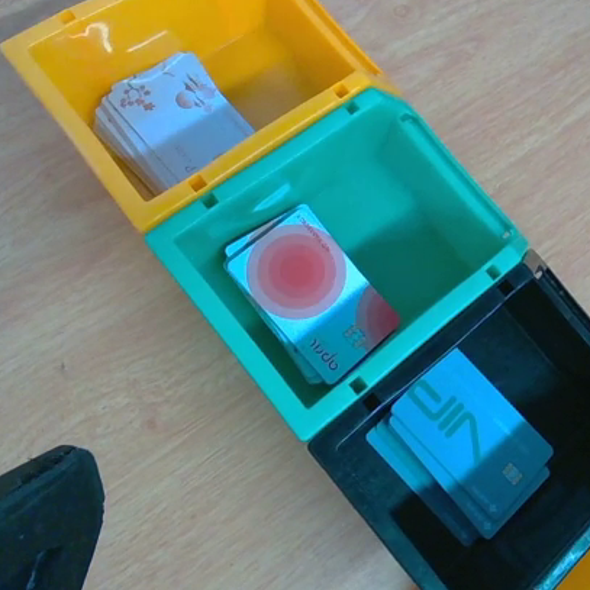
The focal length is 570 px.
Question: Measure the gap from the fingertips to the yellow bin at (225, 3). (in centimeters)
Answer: 33.2

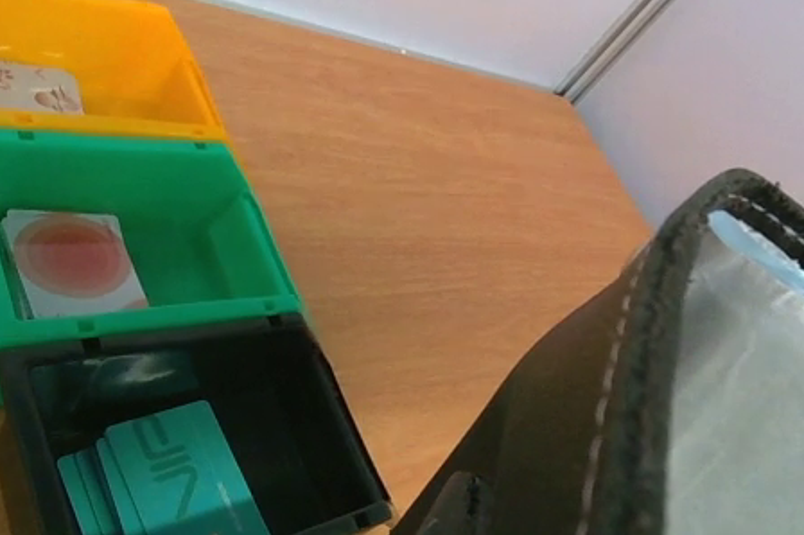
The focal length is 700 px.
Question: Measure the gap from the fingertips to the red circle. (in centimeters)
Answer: 35.2

